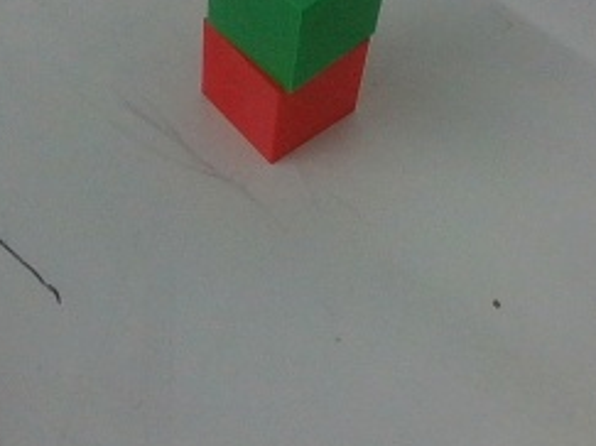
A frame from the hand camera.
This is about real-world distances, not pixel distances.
Q: Can you estimate how far the spot at pixel [550, 50] is from the spot at pixel [410, 211]? Tell me briefly.
A: Close to 122 millimetres.
Q: What's the camera depth reading for the spot at pixel [160, 332]? Tell me briefly.
A: That's 434 millimetres.
Q: The spot at pixel [550, 50] is how far from the camera? Tell me briefly.
A: The depth is 536 millimetres.
Q: Next, the distance between the spot at pixel [160, 332] and the spot at pixel [580, 224]. Tell me briefly.
A: Estimated: 187 millimetres.
